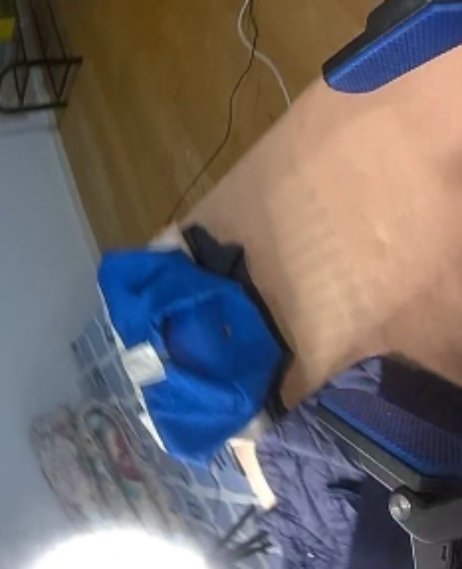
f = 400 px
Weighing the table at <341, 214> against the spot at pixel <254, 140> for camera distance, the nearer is the table at <341, 214>.
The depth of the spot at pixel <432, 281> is 340 mm.
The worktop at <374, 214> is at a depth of 371 mm.
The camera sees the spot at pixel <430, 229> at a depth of 328 mm.
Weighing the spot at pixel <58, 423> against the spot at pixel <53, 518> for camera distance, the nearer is the spot at pixel <58, 423>.
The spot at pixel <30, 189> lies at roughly 1720 mm from the camera.
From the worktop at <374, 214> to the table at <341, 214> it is 40 mm.
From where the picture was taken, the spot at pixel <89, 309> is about 1680 mm away.
